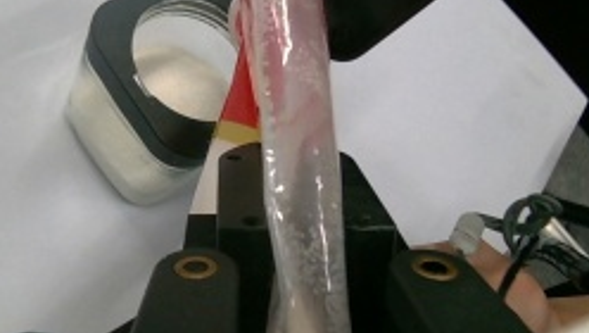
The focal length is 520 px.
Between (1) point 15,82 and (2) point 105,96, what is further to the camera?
(1) point 15,82

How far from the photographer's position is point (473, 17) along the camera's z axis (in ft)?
1.47

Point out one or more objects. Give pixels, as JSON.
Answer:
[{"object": "open jar", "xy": [157, 77]}]

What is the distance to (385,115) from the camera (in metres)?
0.36

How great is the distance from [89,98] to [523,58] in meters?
0.38

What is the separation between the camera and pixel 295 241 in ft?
0.26

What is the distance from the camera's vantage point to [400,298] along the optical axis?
7.3cm

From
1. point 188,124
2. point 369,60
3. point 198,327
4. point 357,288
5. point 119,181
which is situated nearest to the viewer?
point 198,327

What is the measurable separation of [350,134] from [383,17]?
143 millimetres

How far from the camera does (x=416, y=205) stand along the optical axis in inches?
13.98

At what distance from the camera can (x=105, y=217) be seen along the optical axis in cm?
24.8

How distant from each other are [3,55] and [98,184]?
81 millimetres

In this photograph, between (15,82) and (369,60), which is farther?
(369,60)

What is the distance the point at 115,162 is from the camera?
9.08 inches

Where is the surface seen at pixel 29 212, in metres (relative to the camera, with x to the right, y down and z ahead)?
(-0.126, 0.022, 0.231)

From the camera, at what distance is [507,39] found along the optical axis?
0.46m

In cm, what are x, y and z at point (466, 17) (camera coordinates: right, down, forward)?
(13.8, -12.0, 44.2)

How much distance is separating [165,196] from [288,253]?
0.19 meters
